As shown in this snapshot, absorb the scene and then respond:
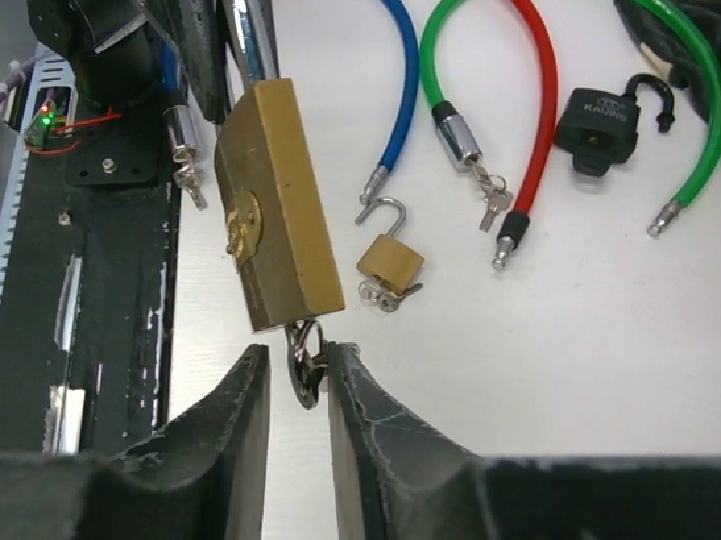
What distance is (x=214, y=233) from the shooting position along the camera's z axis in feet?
1.344

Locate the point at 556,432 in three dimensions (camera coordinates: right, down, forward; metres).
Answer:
(0.120, 0.101, 0.362)

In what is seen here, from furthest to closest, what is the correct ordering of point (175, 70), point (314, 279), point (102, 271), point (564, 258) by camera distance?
point (175, 70) → point (564, 258) → point (102, 271) → point (314, 279)

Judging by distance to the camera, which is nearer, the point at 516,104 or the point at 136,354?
the point at 136,354

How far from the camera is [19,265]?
1.249ft

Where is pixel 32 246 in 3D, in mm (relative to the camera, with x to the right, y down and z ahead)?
(-236, -17, 388)

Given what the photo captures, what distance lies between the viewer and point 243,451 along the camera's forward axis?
78 mm

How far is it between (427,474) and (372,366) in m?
0.306

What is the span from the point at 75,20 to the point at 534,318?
0.357m

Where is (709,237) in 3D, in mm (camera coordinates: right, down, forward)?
(250, -23, 437)

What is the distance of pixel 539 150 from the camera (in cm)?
45.1

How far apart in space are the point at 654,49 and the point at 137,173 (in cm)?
43.5

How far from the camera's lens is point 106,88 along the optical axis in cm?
41.9

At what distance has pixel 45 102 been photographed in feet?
1.451

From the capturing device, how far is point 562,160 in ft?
1.513

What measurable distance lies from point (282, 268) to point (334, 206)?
1.016 feet

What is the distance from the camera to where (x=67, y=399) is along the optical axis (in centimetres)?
34.3

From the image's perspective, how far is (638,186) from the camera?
0.454m

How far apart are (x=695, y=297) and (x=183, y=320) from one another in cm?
35.1

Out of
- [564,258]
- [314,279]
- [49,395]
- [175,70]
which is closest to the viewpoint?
[314,279]

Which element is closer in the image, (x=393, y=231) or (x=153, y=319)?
(x=153, y=319)

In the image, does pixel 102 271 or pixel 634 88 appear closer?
pixel 102 271

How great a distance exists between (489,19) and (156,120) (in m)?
0.308
